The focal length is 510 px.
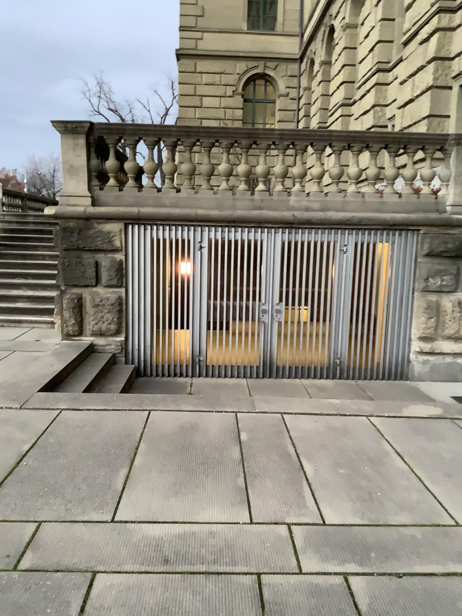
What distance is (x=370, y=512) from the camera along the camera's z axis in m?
2.88

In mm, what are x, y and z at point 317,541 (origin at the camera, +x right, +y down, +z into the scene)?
(443, 1216, 2590)

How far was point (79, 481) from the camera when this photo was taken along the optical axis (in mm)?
3102

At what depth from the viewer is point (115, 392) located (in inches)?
191

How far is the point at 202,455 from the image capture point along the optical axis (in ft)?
11.7

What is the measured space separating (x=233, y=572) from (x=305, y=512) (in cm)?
66

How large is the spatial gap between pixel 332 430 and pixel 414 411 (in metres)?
0.94

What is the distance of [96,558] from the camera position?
94.7 inches

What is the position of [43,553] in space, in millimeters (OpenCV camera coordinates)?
(-883, 1193, 2420)

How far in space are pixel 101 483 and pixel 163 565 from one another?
861 millimetres

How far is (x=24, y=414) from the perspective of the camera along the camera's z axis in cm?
418

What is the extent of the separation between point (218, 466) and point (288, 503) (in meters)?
0.60

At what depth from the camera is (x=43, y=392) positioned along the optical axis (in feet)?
15.4

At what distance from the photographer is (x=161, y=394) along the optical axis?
4.90 meters

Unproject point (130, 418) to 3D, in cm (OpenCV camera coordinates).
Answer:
(-82, 96, 419)

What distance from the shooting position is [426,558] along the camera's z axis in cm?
249
